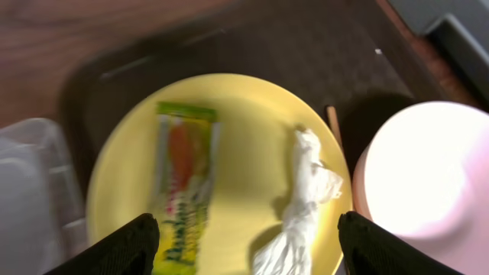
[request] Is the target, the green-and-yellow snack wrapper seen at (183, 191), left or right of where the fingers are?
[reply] Left, as far as I can tell.
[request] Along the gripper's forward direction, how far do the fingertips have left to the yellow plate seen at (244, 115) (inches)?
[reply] Still 5.0 in.
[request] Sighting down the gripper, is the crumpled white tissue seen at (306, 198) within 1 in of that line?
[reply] no
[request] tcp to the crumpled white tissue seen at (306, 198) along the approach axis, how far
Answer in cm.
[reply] That'd be 6.7 cm.
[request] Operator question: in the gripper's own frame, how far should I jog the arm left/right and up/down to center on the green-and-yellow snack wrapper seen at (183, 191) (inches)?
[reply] Move the gripper 1.8 in left and 1.8 in down.
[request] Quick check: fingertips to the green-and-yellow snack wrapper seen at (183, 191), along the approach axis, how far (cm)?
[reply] Around 7.7 cm forward.
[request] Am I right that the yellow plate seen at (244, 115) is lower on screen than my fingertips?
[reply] No.
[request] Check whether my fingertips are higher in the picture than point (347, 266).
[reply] Yes.
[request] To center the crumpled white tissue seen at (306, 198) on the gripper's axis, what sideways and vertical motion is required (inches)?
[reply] In the gripper frame, pointing the fingers straight at the crumpled white tissue seen at (306, 198) calls for a shift of 1.7 in right and 1.7 in down.
